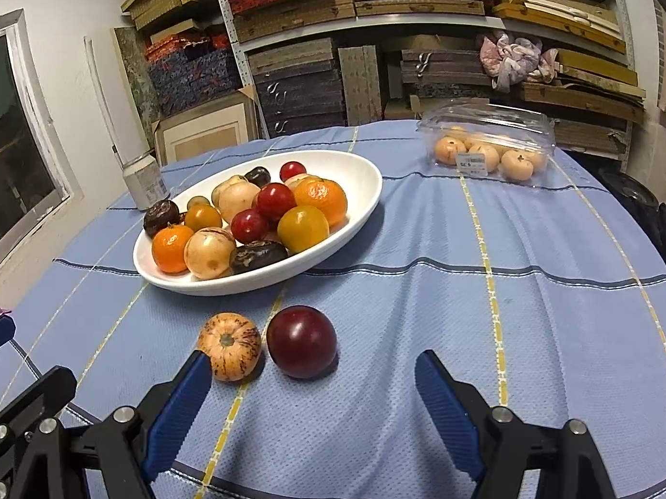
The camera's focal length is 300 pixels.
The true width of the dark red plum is 3.7 cm.
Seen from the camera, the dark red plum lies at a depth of 14.5 cm.
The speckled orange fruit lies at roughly 15.8 cm from the camera.
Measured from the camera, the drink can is 41.5 cm away.
